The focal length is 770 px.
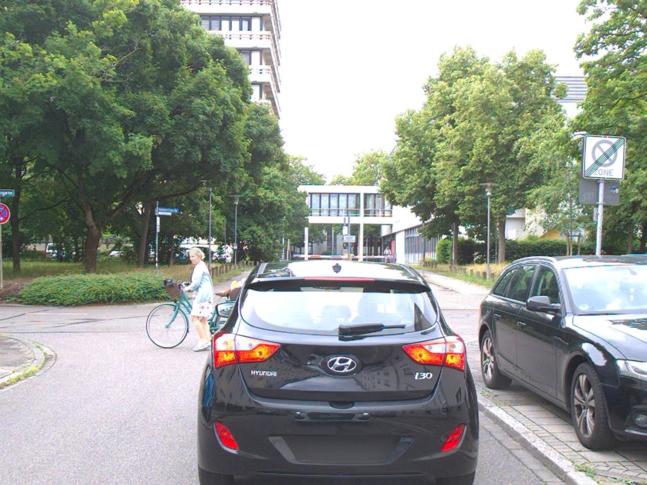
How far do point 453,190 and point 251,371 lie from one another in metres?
39.9

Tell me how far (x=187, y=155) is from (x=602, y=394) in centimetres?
2473

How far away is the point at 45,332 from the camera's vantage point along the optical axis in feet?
50.3

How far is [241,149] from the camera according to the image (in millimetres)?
30349

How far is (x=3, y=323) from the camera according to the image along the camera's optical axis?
17149 mm

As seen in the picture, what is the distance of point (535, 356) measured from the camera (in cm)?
721

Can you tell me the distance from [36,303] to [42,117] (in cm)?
753

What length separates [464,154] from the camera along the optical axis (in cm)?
4377

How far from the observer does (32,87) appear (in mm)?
22183

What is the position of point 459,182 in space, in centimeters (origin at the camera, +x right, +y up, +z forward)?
(761, 321, 4333)

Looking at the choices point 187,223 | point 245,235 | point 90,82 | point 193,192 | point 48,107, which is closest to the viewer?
point 90,82

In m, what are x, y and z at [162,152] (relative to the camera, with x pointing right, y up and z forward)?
(-6.02, 3.19, 28.84)

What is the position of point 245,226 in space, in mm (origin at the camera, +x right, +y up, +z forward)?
(-5737, 1098, 56660)

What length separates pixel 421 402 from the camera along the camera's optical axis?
15.1ft

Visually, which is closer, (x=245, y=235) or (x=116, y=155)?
(x=116, y=155)

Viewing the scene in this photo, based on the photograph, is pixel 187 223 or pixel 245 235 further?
pixel 245 235

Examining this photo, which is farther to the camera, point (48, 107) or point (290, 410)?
point (48, 107)

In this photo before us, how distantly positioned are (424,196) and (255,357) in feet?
145

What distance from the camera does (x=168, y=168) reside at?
29097 millimetres

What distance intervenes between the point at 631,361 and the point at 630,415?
387 millimetres

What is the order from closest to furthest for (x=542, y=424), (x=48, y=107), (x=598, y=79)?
(x=542, y=424) → (x=598, y=79) → (x=48, y=107)

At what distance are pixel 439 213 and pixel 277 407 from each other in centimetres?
4728

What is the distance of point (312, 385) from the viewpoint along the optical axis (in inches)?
172
